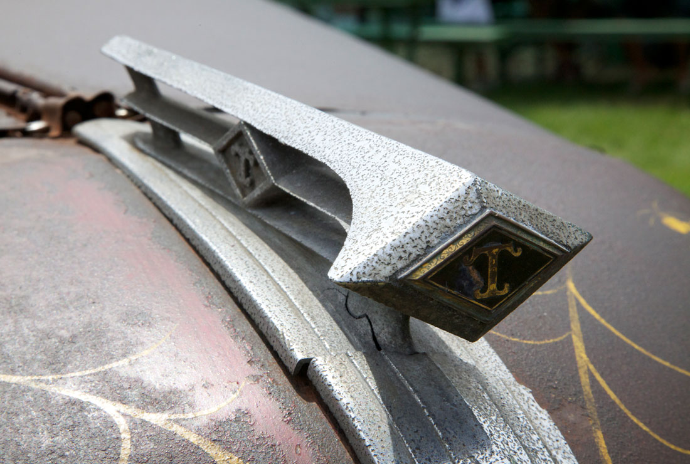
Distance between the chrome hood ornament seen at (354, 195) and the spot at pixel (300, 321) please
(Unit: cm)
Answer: 7.1
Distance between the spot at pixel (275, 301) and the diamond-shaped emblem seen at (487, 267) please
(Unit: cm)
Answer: 10.7
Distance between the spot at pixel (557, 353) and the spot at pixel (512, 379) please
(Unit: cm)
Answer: 4.3
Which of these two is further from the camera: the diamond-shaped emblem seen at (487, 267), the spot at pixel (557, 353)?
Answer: spot at pixel (557, 353)
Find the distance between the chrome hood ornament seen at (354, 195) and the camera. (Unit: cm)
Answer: 37.6
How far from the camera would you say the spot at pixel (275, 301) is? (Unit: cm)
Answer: 42.7
